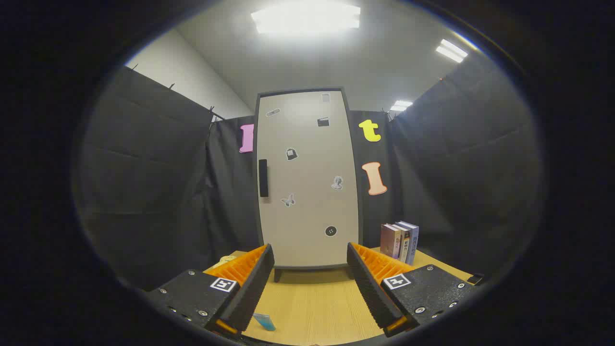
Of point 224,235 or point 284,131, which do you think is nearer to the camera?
point 284,131

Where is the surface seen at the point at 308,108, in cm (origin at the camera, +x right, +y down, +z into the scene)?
(-1.0, -30.6, 54.2)

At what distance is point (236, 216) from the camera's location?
43.33 inches

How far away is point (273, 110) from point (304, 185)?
1.165 ft

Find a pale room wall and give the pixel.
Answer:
[182, 72]

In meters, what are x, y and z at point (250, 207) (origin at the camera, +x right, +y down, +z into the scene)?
(-0.456, 0.241, 1.103)

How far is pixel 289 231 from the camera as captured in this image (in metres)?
0.513

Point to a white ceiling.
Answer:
(336, 63)

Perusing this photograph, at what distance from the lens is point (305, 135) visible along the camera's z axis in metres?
0.536

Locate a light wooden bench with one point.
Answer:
(312, 302)

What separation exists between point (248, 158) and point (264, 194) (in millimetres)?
742

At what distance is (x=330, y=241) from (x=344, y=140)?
40.6 cm

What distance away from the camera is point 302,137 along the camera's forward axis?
536 millimetres

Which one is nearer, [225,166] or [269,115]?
[269,115]

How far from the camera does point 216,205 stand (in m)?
1.108

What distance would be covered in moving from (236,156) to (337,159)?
0.934 meters

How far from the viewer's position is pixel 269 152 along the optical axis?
53.7 cm

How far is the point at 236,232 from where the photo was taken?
42.84 inches

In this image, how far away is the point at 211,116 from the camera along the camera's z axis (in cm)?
125.7
